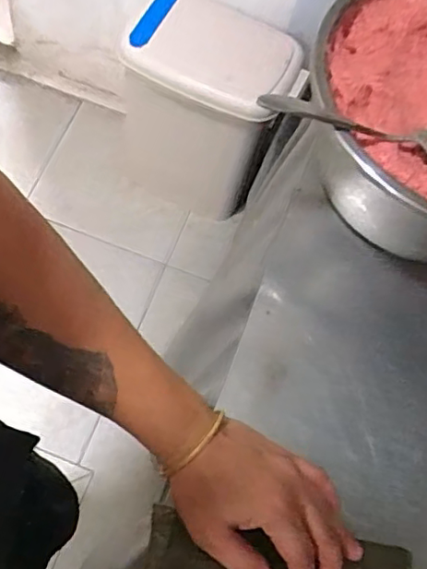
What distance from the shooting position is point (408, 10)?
22.99 inches

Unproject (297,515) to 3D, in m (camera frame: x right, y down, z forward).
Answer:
(0.058, 0.160, 0.404)

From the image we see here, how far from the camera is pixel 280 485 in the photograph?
0.410m

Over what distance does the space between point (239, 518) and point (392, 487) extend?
6.30 inches

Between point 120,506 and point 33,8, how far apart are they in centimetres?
117.5

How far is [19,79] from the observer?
1603mm

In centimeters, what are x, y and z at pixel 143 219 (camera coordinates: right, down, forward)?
(-18.3, -16.3, 153.9)

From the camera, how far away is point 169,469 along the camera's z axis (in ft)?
1.359

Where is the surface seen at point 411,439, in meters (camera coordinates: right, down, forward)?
(0.169, 0.134, 0.518)

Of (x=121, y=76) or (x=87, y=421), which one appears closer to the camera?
(x=87, y=421)

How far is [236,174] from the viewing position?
4.768ft

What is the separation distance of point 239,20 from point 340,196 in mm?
918

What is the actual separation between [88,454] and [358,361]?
82.3 centimetres

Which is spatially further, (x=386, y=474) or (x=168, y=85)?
(x=168, y=85)

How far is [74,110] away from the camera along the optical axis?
1.614 m

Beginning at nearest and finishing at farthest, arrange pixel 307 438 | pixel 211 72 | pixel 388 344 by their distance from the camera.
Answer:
pixel 307 438 < pixel 388 344 < pixel 211 72

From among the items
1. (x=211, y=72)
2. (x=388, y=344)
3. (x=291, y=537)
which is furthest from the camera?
(x=211, y=72)

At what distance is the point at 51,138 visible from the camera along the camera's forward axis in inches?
62.54

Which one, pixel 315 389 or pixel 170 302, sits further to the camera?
pixel 170 302

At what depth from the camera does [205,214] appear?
5.247 ft

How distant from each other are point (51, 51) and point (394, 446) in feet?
4.515

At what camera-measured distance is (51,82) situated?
5.255 feet

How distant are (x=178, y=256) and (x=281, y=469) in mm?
1086
